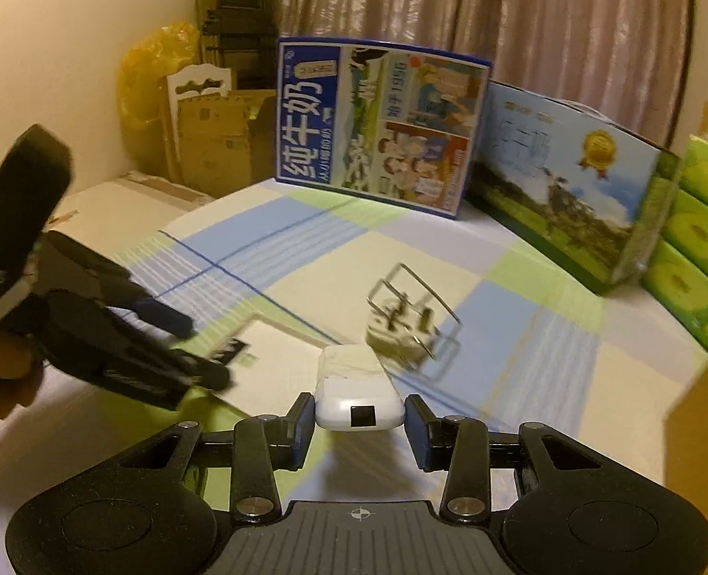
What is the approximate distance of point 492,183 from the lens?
488mm

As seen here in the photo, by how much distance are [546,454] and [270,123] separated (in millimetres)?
1177

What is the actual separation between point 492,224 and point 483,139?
0.129m

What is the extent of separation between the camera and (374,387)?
0.448 ft

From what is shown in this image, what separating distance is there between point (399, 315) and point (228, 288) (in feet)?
0.526

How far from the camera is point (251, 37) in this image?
58.07 inches

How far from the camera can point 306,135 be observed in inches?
18.67

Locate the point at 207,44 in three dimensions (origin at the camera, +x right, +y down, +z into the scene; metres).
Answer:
(-0.670, -1.136, 1.291)

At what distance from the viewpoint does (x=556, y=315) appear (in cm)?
33.1

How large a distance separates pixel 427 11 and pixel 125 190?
4.604 ft

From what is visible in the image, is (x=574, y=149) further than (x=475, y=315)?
Yes

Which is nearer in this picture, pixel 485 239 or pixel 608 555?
pixel 608 555

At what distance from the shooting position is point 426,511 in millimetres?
54

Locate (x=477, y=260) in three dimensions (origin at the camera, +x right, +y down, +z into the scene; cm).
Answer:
(14.2, -3.3, 40.0)

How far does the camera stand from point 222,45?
1363 millimetres

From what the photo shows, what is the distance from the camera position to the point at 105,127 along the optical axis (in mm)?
1176

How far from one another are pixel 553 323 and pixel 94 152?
1.706 metres

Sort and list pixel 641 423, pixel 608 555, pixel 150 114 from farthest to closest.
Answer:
pixel 150 114 → pixel 641 423 → pixel 608 555

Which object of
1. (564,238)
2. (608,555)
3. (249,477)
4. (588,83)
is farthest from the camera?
(588,83)

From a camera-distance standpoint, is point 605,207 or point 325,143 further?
point 325,143

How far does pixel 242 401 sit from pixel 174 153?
1289 mm

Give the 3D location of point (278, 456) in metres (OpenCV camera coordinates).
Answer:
(-0.021, 0.045, 0.088)

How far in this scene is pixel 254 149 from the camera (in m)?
1.048
